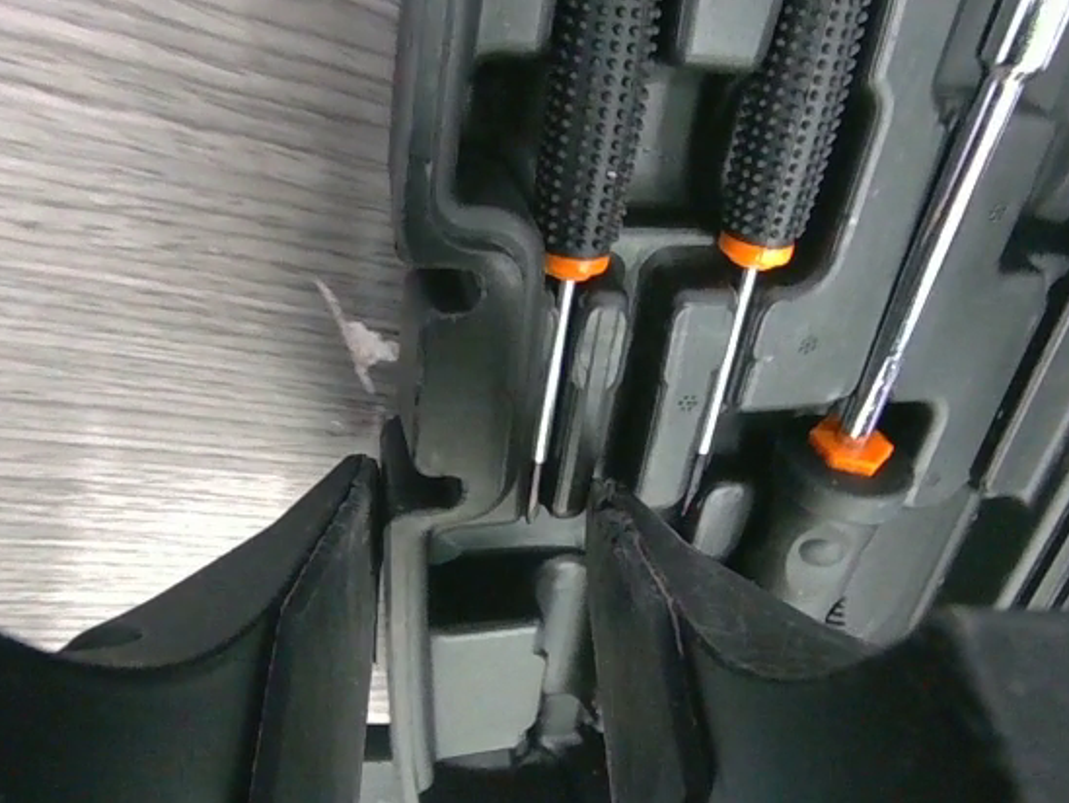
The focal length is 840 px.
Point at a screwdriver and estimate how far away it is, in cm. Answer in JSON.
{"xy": [602, 39], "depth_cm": 10.2}
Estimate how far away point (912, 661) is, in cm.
3.6
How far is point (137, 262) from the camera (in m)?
0.127
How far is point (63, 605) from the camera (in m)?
0.158
